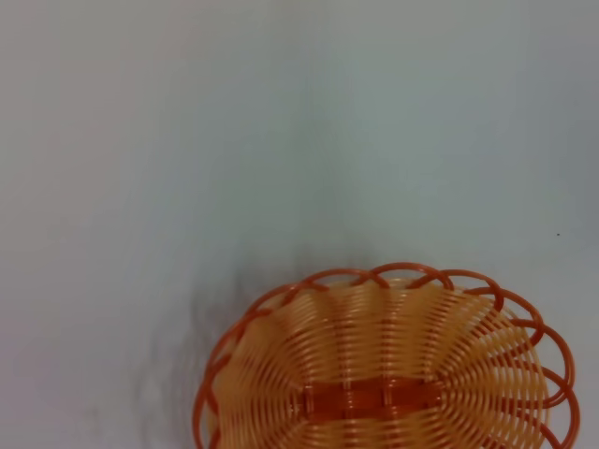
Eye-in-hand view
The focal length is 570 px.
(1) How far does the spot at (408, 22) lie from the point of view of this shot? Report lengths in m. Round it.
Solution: Depth: 0.33 metres.
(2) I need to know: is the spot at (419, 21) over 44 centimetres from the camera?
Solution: no
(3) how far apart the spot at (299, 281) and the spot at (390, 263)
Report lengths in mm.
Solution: 50 millimetres or so.
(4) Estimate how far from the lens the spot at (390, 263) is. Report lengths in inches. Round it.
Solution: Somewhere near 12 inches.
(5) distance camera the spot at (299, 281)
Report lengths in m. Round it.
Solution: 0.30 metres from the camera.
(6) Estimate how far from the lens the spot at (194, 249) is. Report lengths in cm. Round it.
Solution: The depth is 29 centimetres.
